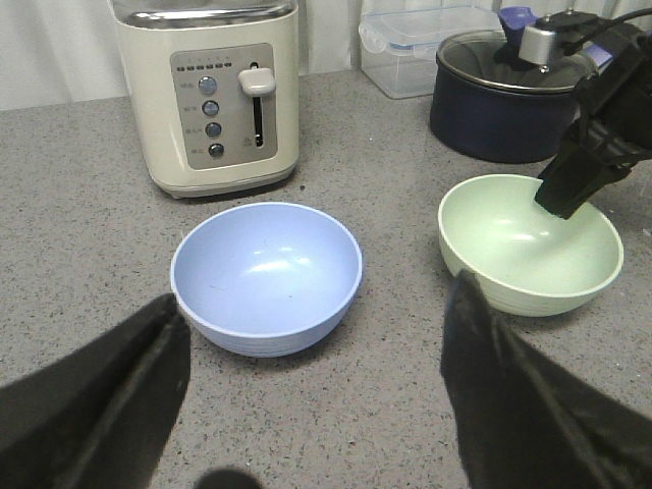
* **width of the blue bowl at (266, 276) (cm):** 12.9
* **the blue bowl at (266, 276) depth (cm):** 40.3
